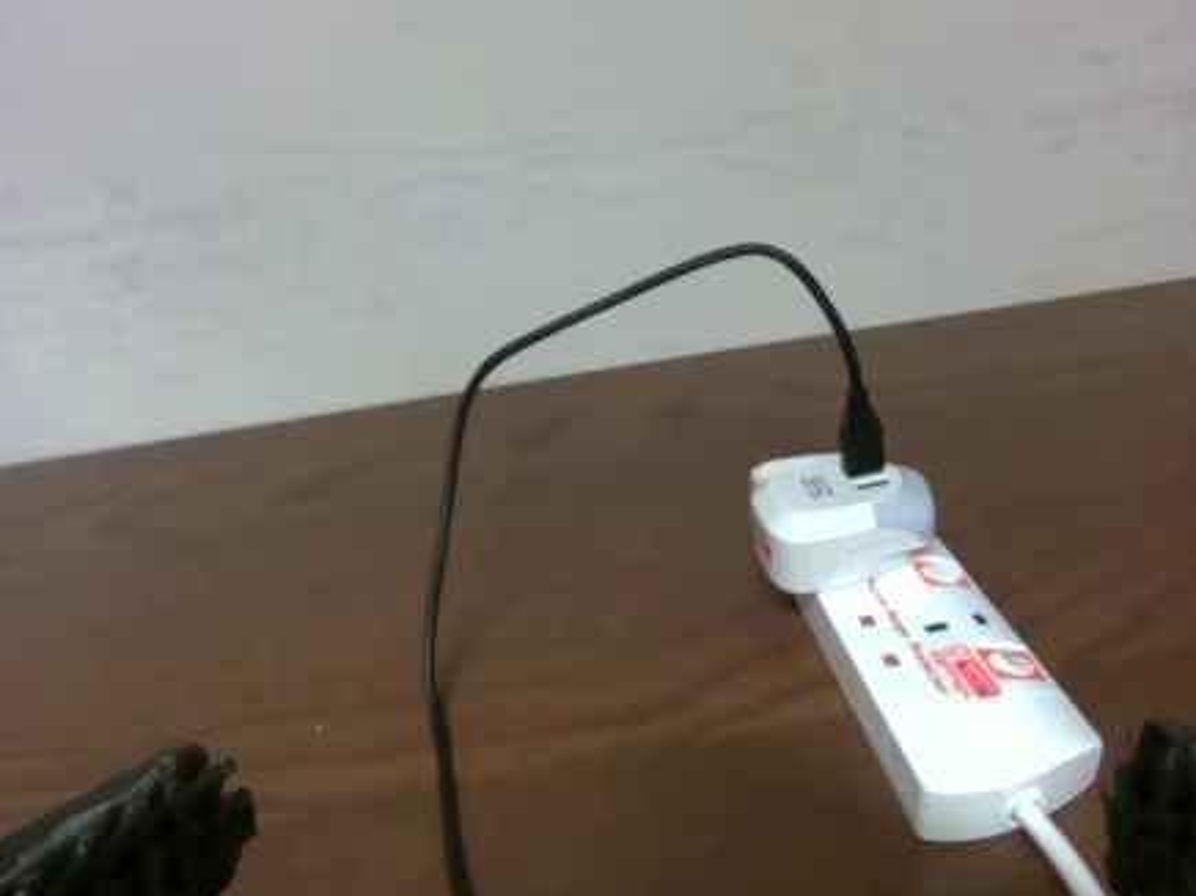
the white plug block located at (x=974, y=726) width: 6.5 cm
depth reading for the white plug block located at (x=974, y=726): 28.1 cm
